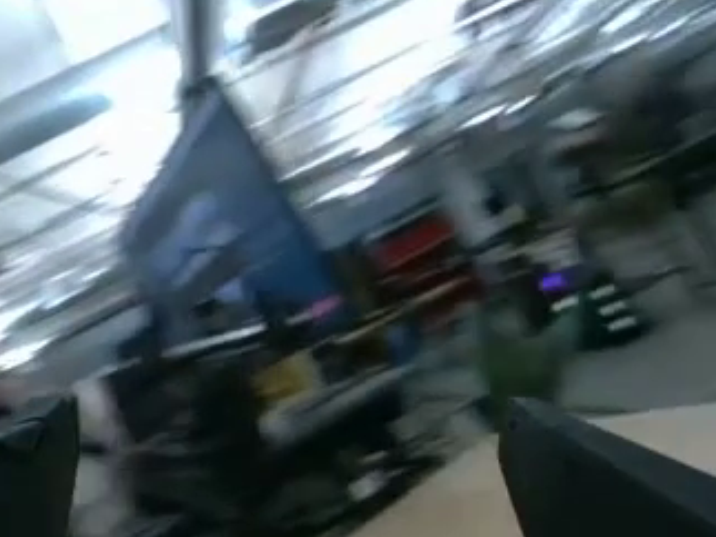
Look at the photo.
Which is farther from the spot the photo was taken from, the spot at pixel (x=41, y=360) or the spot at pixel (x=477, y=220)? Answer: The spot at pixel (x=477, y=220)
is the spot at pixel (x=227, y=462) closer than 5.2ft to the camera
Yes or no? Answer: Yes
What distance separates the spot at pixel (x=74, y=189) from the camera? Answer: 14.6ft
How much distance separates the camera from the spot at pixel (x=652, y=218)? Answer: 17.0ft
Between the spot at pixel (x=477, y=220) and the spot at pixel (x=298, y=440), how far is it? Answer: 13.2ft
